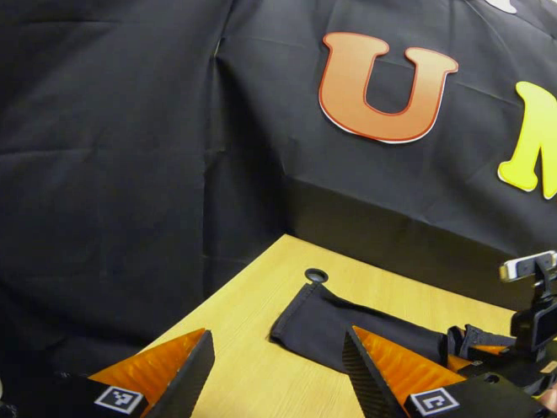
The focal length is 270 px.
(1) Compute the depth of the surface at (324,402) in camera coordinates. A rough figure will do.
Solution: 0.27 m
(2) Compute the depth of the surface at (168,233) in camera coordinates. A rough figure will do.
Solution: 0.69 m
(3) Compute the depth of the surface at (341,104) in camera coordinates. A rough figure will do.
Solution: 0.57 m
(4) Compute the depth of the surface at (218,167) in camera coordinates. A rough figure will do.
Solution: 0.71 m
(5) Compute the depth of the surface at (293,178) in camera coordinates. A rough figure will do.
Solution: 0.66 m
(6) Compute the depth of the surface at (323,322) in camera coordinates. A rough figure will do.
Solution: 0.43 m
